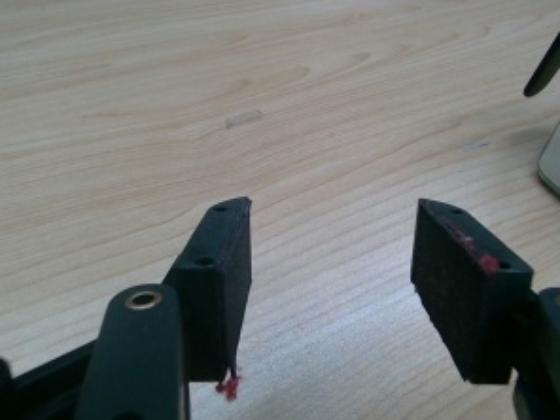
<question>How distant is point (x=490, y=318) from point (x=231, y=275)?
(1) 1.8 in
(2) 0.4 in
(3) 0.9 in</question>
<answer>(1)</answer>
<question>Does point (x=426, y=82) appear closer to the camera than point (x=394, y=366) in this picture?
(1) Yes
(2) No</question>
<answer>(2)</answer>
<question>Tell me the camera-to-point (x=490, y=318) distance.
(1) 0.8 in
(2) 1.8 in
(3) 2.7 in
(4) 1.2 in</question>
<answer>(3)</answer>
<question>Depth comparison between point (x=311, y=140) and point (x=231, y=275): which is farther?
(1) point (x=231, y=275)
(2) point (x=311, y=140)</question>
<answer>(2)</answer>
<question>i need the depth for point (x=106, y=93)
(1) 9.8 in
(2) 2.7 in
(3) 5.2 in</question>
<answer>(1)</answer>
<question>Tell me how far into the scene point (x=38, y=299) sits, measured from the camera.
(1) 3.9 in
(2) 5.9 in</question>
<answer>(2)</answer>
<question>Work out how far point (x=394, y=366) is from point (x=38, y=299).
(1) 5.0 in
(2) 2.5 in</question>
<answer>(1)</answer>
